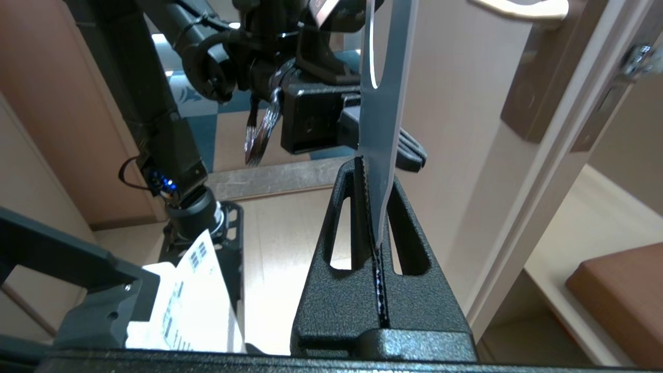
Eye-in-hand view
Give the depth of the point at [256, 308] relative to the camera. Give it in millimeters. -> I'd say 1216 mm.
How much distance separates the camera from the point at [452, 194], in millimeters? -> Looks like 675 mm.
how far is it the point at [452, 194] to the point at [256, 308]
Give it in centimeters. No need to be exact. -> Straight line: 86 cm.
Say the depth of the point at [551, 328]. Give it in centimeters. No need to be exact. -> Somewhere near 99 cm.
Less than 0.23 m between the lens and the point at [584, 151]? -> Nope.
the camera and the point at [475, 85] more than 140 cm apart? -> Nope.
